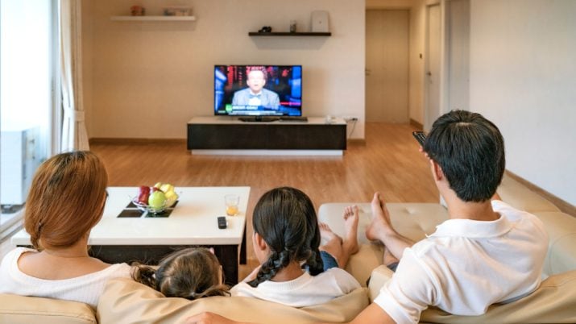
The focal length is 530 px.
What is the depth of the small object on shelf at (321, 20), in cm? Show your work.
Opposite edges: (320, 10), (320, 32)
Real span: about 31.5 cm
Span in the image = 32 - 10 = 22 px
Distance from the camera = focal length * real span / span in the image = 530 * 31.5 / 22 = 758.9 cm
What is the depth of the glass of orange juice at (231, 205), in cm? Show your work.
Opposite edges: (232, 194), (232, 216)
Real span: about 11.7 cm
Span in the image = 216 - 194 = 22 px
Distance from the camera = focal length * real span / span in the image = 530 * 11.7 / 22 = 281.9 cm
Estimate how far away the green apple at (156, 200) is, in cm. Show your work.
Opposite edges: (157, 190), (157, 209)
Real span: about 10.0 cm
Span in the image = 209 - 190 = 19 px
Distance from the camera = focal length * real span / span in the image = 530 * 10.0 / 19 = 278.9 cm
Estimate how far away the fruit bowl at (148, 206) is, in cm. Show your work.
Opposite edges: (132, 203), (166, 208)
Real span: about 18.0 cm
Span in the image = sqrt((166 - 132)^2 + (208 - 203)^2) = 34 px
Distance from the camera = focal length * real span / span in the image = 530 * 18.0 / 34 = 280.6 cm
